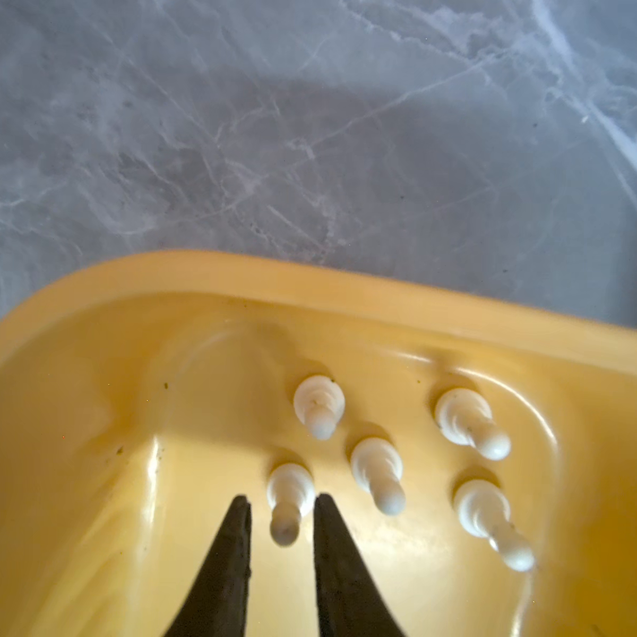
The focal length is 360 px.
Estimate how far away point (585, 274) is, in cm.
10.8
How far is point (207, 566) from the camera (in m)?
0.069
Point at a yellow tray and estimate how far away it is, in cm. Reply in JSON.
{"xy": [112, 412], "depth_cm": 10.3}
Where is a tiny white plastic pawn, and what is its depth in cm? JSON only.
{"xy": [463, 414], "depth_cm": 10.2}
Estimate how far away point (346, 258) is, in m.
0.114
